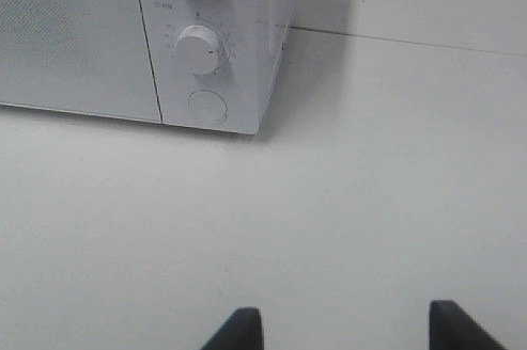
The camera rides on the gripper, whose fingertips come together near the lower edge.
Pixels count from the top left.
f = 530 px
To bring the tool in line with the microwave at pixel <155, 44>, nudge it left.
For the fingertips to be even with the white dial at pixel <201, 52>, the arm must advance 0.349 m.
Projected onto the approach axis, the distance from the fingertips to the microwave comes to 0.368 m.
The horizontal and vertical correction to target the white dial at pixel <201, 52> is 0.105 m left and 0.030 m up.
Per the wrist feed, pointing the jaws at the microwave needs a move up.
